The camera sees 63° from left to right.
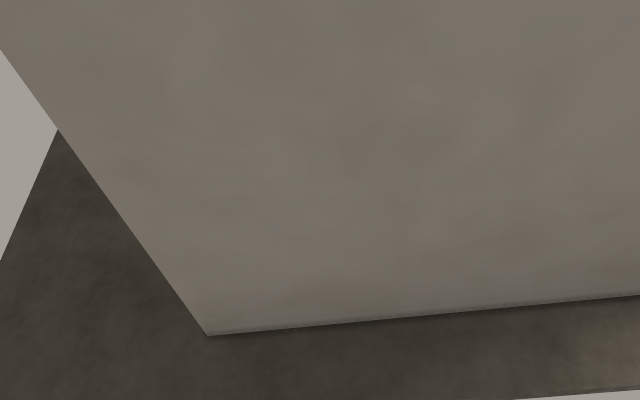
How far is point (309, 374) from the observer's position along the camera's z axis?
200.0 centimetres

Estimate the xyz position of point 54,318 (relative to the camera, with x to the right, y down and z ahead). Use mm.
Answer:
(-1201, 536, 2340)

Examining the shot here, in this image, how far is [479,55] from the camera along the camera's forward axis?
114.6cm

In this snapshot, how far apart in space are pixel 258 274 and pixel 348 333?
509mm

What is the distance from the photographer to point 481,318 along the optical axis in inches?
80.35

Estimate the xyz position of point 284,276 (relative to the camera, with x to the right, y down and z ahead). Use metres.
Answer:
(-0.125, 0.270, 1.827)

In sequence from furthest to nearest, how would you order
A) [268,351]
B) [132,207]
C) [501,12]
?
[268,351], [132,207], [501,12]

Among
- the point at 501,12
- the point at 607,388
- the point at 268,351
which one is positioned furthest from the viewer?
the point at 268,351

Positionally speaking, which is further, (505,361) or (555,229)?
(505,361)

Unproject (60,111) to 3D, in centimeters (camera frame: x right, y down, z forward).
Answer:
(-61.8, -21.1, 123.2)

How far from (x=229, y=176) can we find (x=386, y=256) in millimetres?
629

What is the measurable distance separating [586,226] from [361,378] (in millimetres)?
962

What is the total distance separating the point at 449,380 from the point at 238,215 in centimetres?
101.4

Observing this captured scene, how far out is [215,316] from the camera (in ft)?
6.691

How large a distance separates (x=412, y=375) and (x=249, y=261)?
0.762m

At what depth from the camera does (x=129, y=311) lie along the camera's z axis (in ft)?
7.561

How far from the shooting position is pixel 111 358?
217.0cm

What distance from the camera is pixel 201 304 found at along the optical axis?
1.963 m

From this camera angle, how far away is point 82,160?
1.359 m

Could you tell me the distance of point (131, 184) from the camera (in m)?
1.436

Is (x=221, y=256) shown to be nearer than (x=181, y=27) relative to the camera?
No

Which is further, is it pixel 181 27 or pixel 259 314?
pixel 259 314

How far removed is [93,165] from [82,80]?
0.925 ft
